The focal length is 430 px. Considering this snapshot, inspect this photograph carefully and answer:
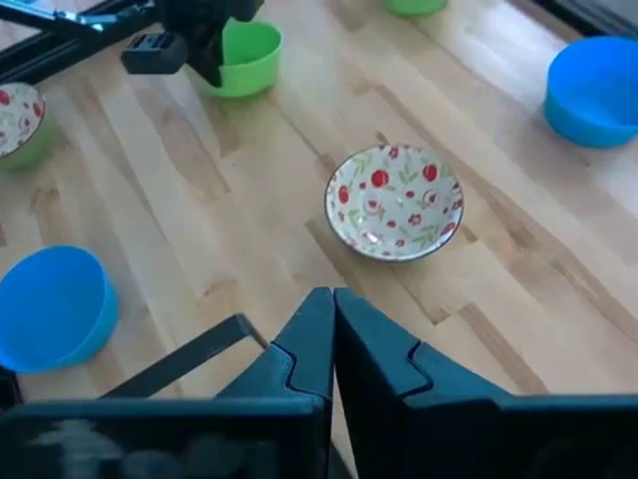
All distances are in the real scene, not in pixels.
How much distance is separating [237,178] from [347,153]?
126 mm

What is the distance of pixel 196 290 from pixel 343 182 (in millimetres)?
180

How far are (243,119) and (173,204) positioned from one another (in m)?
0.135

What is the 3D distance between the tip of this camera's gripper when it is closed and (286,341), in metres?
0.037

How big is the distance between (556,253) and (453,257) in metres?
0.092

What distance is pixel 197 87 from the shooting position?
0.553 meters

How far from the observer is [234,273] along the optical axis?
0.431 m

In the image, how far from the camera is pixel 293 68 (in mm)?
549

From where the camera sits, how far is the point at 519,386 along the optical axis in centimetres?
36.2

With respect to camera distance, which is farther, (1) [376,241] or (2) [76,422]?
(1) [376,241]

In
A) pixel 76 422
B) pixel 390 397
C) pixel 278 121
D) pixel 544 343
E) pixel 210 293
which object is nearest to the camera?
pixel 76 422

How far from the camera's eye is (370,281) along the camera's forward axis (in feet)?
1.360

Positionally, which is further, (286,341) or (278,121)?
(278,121)

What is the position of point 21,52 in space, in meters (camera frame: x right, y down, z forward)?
(-0.428, -0.269, 0.597)

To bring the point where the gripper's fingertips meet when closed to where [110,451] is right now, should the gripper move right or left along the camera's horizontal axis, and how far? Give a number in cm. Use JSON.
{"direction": "left", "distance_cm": 2.2}

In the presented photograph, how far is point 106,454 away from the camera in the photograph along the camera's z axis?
0.033 metres

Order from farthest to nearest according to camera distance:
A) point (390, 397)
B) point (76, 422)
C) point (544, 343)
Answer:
point (544, 343), point (390, 397), point (76, 422)

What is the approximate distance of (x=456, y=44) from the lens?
0.538m

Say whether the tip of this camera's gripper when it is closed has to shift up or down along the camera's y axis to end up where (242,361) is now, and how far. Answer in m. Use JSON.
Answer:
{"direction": "down", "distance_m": 0.092}

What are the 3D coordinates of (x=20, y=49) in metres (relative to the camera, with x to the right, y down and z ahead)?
(-0.429, -0.273, 0.597)

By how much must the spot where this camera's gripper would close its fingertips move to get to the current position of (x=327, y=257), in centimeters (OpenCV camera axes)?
(0.2, 0.0, 32.0)

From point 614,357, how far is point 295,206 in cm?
31.3

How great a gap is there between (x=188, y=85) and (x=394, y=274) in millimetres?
364

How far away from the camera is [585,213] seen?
0.424 meters

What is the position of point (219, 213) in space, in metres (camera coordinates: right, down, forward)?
(-0.107, -0.028, 0.464)

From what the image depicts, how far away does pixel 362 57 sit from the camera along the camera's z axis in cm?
54.5

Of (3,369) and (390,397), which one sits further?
(3,369)
